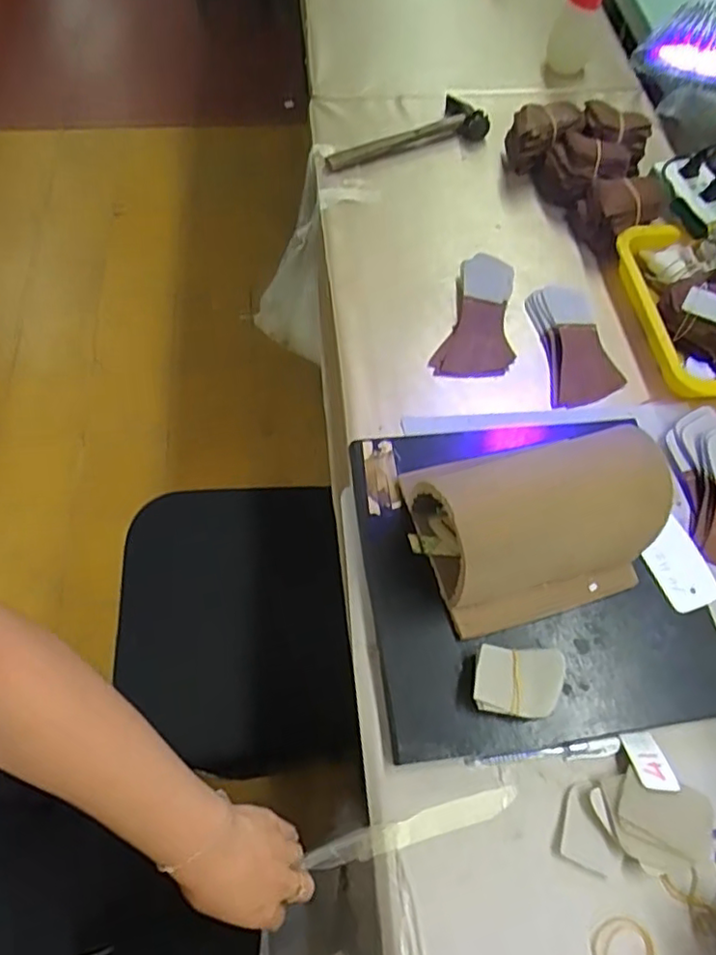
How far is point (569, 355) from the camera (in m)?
0.727
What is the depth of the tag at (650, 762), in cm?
52.1
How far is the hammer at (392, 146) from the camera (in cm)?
90.1
